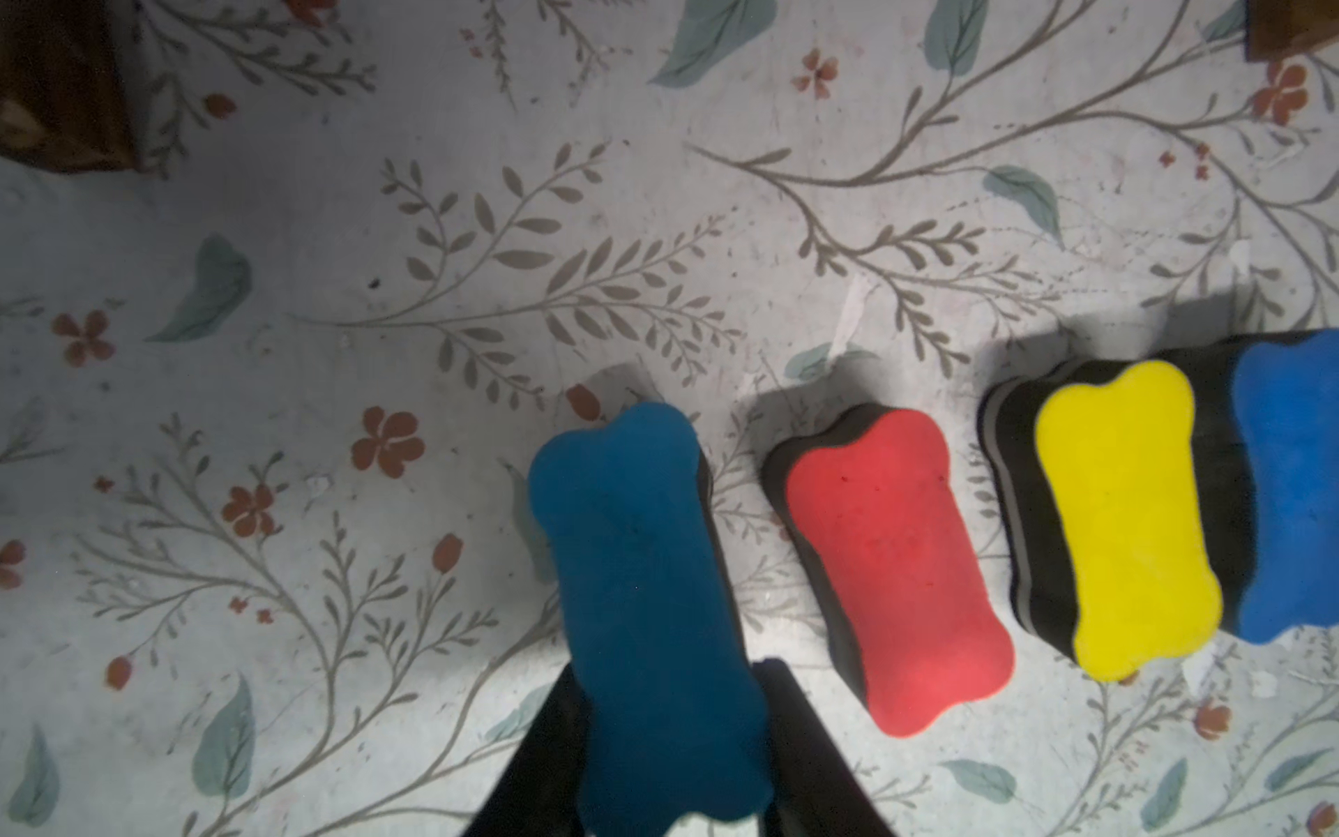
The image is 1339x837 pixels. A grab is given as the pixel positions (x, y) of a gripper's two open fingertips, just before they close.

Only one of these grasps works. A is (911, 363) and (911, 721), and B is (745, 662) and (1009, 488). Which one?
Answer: A

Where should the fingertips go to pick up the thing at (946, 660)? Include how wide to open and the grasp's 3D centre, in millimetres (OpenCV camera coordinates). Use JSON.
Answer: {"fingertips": [[767, 603], [970, 504]], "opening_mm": 57, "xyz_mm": [51, 32, 119]}

